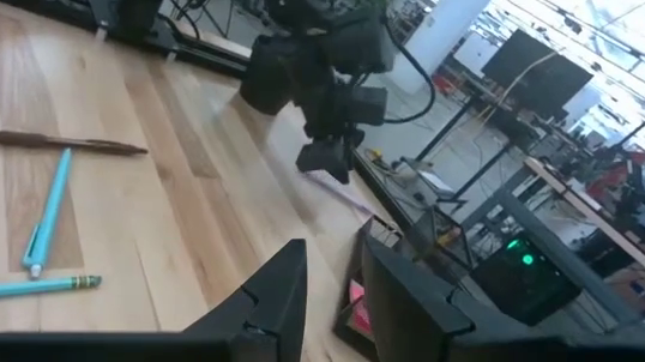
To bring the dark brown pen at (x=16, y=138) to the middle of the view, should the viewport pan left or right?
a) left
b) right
a)

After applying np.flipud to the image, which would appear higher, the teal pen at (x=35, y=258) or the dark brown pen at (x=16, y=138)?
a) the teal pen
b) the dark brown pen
a)

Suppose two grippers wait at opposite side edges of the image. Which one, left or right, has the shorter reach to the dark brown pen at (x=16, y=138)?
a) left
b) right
a)

